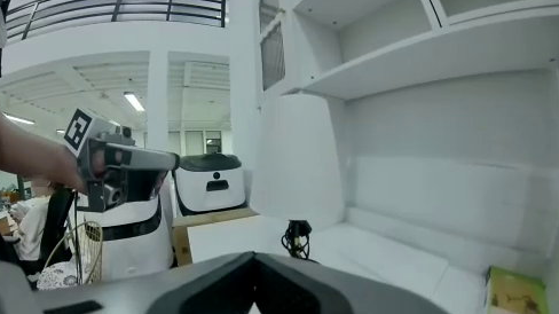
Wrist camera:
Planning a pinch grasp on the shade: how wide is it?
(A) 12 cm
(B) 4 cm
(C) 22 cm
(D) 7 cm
A
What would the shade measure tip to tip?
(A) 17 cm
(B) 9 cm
A
